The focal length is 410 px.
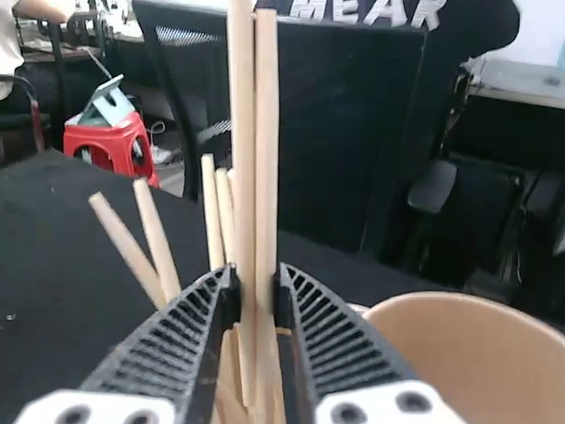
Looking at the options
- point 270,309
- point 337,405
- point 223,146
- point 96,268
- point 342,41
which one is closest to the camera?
point 337,405

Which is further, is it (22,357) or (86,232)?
(86,232)

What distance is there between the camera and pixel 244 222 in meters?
0.12

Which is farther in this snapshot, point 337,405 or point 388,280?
point 388,280

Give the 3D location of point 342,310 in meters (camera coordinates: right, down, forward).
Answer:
(0.015, 0.025, 0.106)

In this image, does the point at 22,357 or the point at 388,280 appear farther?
the point at 388,280

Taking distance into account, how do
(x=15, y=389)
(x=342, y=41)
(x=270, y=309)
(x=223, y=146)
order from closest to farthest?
1. (x=270, y=309)
2. (x=15, y=389)
3. (x=342, y=41)
4. (x=223, y=146)

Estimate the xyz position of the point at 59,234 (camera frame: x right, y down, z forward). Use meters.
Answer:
(-0.237, 0.024, 0.444)

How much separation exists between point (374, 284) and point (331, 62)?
335mm

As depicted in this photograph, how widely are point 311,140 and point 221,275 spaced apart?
56.3 centimetres

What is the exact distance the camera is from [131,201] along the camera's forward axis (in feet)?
1.65

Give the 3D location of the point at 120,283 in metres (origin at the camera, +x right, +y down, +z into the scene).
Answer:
(-0.149, 0.066, 0.385)

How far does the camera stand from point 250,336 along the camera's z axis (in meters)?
0.14

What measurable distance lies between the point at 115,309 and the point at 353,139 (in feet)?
1.38

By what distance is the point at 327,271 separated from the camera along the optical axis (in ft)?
1.34

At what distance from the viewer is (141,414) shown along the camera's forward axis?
0.241 feet

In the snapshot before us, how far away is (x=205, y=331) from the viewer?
9.9 cm

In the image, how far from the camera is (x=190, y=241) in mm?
440

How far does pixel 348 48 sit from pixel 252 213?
1.640ft

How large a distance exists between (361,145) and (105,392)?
1.945 feet

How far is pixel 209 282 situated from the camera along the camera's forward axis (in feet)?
0.40

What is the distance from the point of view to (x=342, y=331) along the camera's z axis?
3.90 inches

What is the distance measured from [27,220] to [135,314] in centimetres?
20.8
